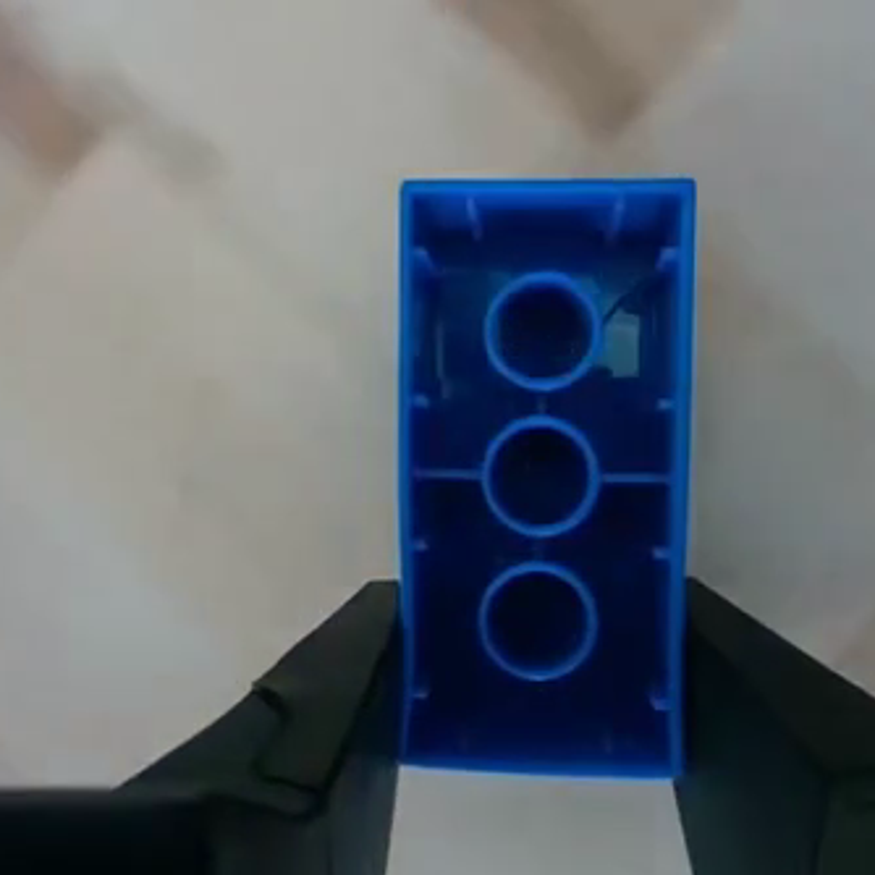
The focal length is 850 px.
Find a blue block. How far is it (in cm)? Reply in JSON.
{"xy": [535, 375], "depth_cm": 9.3}
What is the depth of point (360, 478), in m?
0.12
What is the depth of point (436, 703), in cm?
9.4
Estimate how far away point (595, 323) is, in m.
0.09
